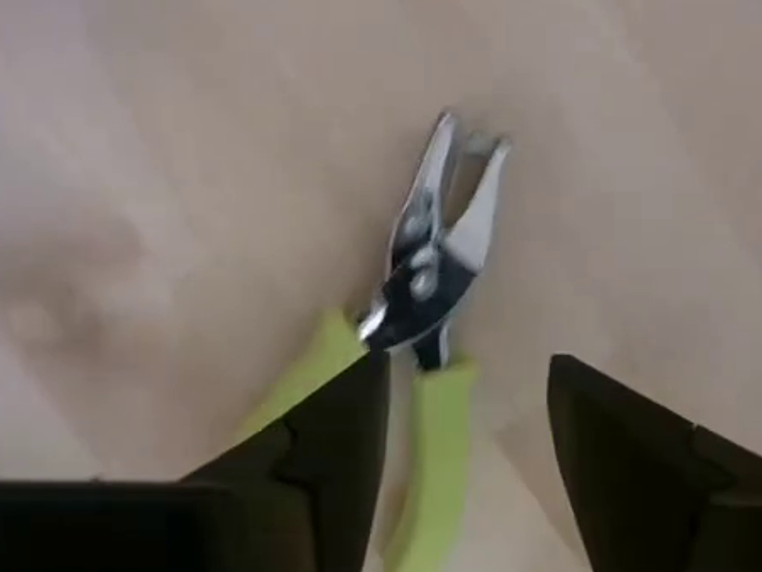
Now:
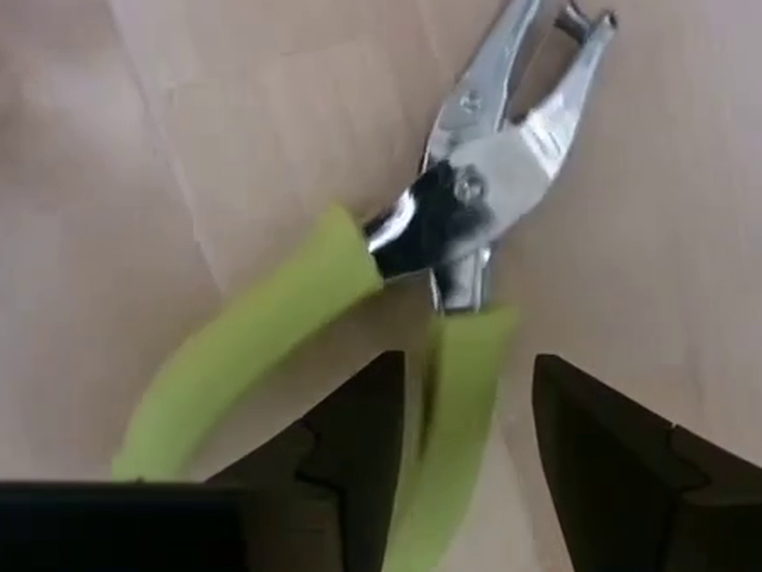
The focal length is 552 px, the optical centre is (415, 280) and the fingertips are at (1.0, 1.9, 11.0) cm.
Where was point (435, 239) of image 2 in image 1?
[406, 318]
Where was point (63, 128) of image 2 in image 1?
[127, 323]
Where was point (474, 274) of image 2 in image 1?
[440, 341]
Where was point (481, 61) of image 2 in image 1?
[416, 198]
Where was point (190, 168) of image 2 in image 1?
[217, 325]
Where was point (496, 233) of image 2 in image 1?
[451, 306]
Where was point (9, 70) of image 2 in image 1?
[82, 295]
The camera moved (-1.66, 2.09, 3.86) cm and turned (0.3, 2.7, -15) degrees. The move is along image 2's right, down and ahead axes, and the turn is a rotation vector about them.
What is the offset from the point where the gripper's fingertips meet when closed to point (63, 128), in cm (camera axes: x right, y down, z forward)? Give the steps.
Same point in image 1: (127, 323)
Lens distortion: small
With the camera's turn undone = (127, 323) rotated by (-0.3, -2.7, 15) degrees = (92, 246)
Parallax in y = 246 - 128 = 118 px
Pixels from centre = 246 - 280 = -34 px
Depth = (focal length · move down - pixels from centre · move ahead) / parallax = (552 · 2.09 - (-34) · 3.86) / 118 = (1153.68 - (-131.24)) / 118 = 1284.92 / 118 = 10.9 cm
Right of the camera = (x - centre x) · depth / focal length = (63 - 415) · 10.9 / 552 = -7.0 cm
Down from the camera = (y - centre y) · depth / focal length = (128 - 280) · 10.9 / 552 = -3.0 cm
From the fingertips = (right, down, depth) - fingertips = (-7.0, -3.0, 10.9) - (1.0, 1.9, 11.0) = (-8.0, -4.9, -0.1) cm
Between the fingers? no
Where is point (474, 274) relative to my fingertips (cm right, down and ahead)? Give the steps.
Same point in image 1: (440, 341)
Lens distortion: small
With the camera's turn undone = (440, 341) rotated by (-0.3, -2.7, 15) degrees = (397, 345)
Parallax in x = 397 - 474 = -77 px
Pixels from centre = 397 - 415 = -18 px
Depth = (focal length · move right - pixels from centre · move ahead) / parallax = (552 · (-1.66) - (-18) · 3.86) / (-77) = (-916.32 - (-69.48)) / (-77) = -846.84 / (-77) = 11.0 cm
Right of the camera = (x - centre x) · depth / focal length = (474 - 415) · 11.0 / 552 = 1.2 cm
Down from the camera = (y - centre y) · depth / focal length = (274 - 280) · 11.0 / 552 = -0.1 cm
From the fingertips = (right, down, depth) - fingertips = (1.2, -0.1, 11.0) - (1.0, 1.9, 11.0) = (0.2, -2.0, 0.0) cm
Between the fingers? no
